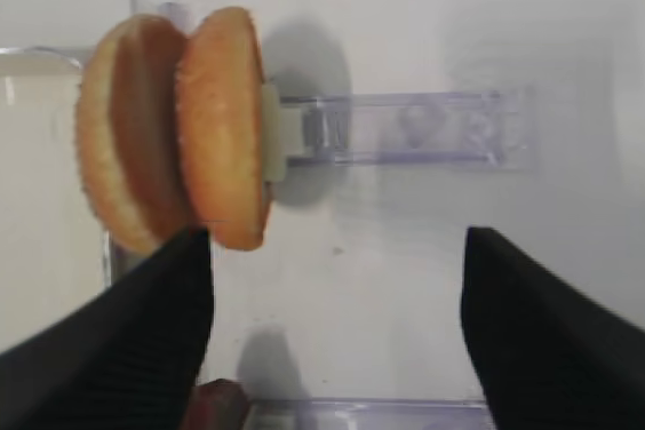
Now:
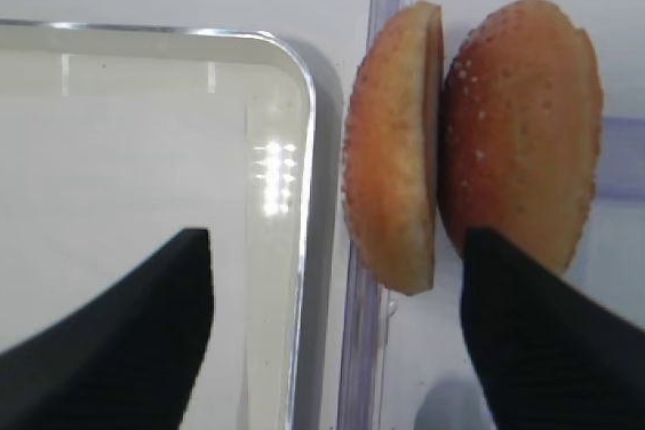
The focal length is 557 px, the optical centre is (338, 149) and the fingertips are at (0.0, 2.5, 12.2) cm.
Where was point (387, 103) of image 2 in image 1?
[85, 105]
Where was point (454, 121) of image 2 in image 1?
[174, 113]
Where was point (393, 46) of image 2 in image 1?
[95, 56]
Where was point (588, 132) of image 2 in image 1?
[249, 115]
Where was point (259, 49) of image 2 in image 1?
[47, 62]
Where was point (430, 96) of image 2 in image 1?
[138, 94]
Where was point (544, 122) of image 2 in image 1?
[211, 111]
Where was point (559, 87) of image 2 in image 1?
[220, 81]
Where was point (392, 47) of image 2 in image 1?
[95, 57]
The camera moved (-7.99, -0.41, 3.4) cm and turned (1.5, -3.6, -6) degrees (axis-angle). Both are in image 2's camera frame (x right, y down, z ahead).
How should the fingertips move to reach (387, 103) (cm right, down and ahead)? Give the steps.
Same point in image 1: (85, 105)
Lens distortion: small
With the camera's turn undone = (85, 105) rotated by (-1.5, 3.6, 6) degrees = (132, 97)
Shift in x = 132 - 387 = -255 px
Pixels from centre = 132 - 338 = -206 px
Depth = (focal length * move right - pixels from centre * move ahead) / shift = (557 * (-7.99) - (-206) * 3.4) / (-255) = (-4450.43 - (-700.4)) / (-255) = -3750.03 / (-255) = 14.7 cm
Right of the camera = (x - centre x) * depth / focal length = (387 - 338) * 14.7 / 557 = 1.3 cm
Down from the camera = (y - centre y) * depth / focal length = (103 - 149) * 14.7 / 557 = -1.2 cm
Offset = (right, down, depth) - fingertips = (1.3, -1.2, 14.7) - (0.0, 2.5, 12.2) = (1.3, -3.7, 2.5) cm
Between the fingers? no
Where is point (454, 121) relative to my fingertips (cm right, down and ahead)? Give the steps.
Same point in image 1: (174, 113)
Lens distortion: small
With the camera's turn undone = (174, 113) rotated by (-1.5, 3.6, 6) degrees = (215, 113)
Shift in x = 215 - 454 = -239 px
Pixels from centre = 215 - 338 = -123 px
Depth = (focal length * move right - pixels from centre * move ahead) / shift = (557 * (-7.99) - (-123) * 3.4) / (-239) = (-4450.43 - (-418.2)) / (-239) = -4032.23 / (-239) = 16.9 cm
Right of the camera = (x - centre x) * depth / focal length = (454 - 338) * 16.9 / 557 = 3.5 cm
Down from the camera = (y - centre y) * depth / focal length = (121 - 149) * 16.9 / 557 = -0.8 cm
Offset = (right, down, depth) - fingertips = (3.5, -0.8, 16.9) - (0.0, 2.5, 12.2) = (3.5, -3.3, 4.7) cm
Between the fingers? no
